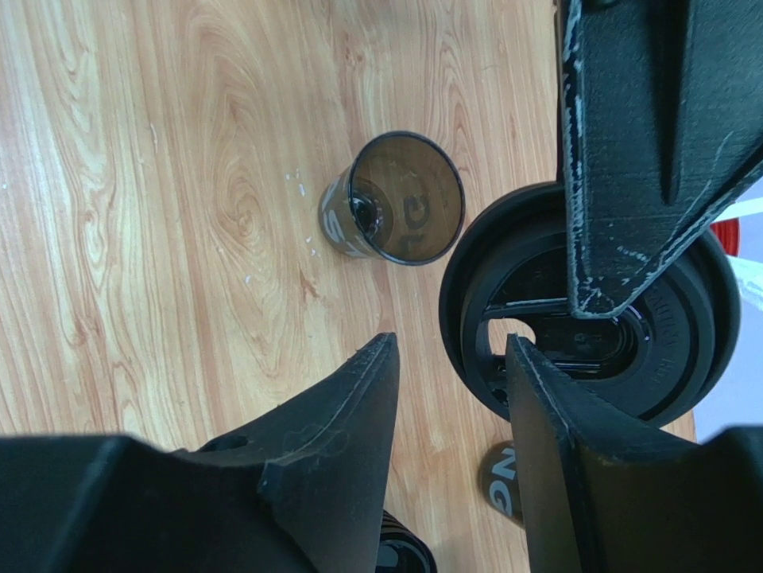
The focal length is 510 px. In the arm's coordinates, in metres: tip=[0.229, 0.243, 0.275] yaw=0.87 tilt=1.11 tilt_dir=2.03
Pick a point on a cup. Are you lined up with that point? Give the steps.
Cup: pixel (393, 201)
Where the gripper would land if it went straight down: (433, 342)
Error right in the picture ≈ 0.121 m (measured in the arm's xy plane; from this camera angle, the point appears left of the landing spot)
Error up in the picture ≈ 0.108 m
Picture right, in the arm's axes = (cos(yaw), sin(yaw)) = (cos(0.87), sin(0.87)) = (0.645, 0.764)
Picture up, in the arm's axes = (-sin(yaw), cos(yaw)) = (-0.764, 0.645)
Move = error right × picture right + error up × picture up = 0.121 × (0.645, 0.764) + 0.108 × (-0.764, 0.645) = (-0.004, 0.162) m
Target = tip + move = (0.229, 0.243) + (-0.004, 0.162) = (0.225, 0.405) m
Length of the move = √((-0.004)² + 0.162²) = 0.162 m
Lined up (within 0.02 m)? 0.162 ≥ 0.02, so no
